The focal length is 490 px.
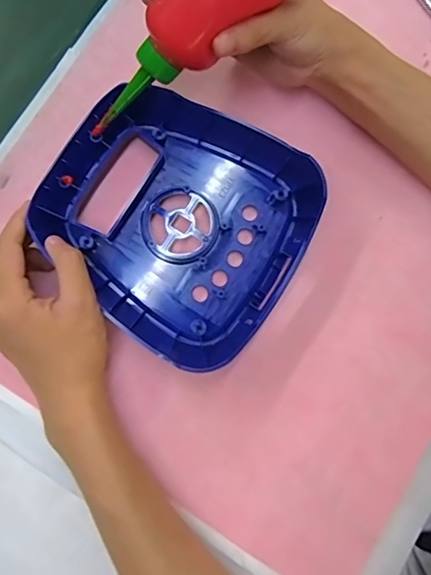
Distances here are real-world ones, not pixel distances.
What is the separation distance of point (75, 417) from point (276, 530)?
0.158m

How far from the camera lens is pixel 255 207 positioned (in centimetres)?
36.6

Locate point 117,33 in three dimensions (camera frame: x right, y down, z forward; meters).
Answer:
(-0.080, -0.205, 0.363)

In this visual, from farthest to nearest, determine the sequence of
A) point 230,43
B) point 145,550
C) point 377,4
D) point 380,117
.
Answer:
1. point 377,4
2. point 380,117
3. point 145,550
4. point 230,43

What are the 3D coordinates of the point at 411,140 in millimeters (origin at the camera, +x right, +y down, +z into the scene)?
(138, -108, 349)

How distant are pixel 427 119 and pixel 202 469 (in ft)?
0.949

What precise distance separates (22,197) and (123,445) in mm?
190

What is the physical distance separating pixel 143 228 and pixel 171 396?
0.123 meters

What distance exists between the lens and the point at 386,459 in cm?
36.8

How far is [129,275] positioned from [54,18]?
0.229 m

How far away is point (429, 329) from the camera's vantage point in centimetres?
37.8

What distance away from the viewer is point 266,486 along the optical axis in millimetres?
359

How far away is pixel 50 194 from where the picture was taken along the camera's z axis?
33.0cm

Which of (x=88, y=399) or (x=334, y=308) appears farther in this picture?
(x=334, y=308)

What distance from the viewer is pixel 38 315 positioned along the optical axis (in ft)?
0.965

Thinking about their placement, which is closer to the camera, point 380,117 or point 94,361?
point 94,361

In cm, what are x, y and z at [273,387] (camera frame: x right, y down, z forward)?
(3.9, 6.8, 36.6)

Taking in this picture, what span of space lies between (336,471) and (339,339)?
8.9 centimetres

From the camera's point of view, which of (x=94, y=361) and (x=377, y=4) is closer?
(x=94, y=361)

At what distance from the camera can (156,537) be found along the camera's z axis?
1.030 feet

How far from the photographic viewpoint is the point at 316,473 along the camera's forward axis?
0.364 metres

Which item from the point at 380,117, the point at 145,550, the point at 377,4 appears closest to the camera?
the point at 145,550

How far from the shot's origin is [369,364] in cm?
37.3
